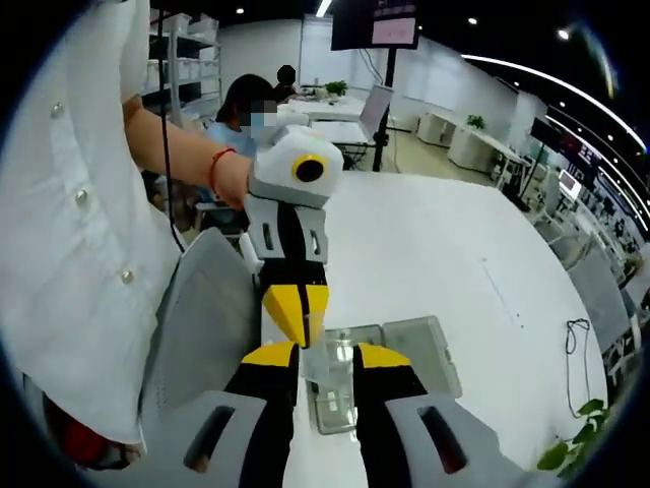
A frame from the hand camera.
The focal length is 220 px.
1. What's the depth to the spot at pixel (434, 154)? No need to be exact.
11 ft
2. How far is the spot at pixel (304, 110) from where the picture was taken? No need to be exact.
6 ft
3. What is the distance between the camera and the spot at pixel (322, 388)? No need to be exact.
1 ft
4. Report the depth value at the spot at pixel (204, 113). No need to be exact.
7 ft
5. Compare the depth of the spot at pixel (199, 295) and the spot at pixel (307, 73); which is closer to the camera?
The spot at pixel (199, 295)
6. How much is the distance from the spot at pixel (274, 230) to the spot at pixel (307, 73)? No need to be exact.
16 ft
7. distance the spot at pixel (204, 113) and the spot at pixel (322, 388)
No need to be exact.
10 ft
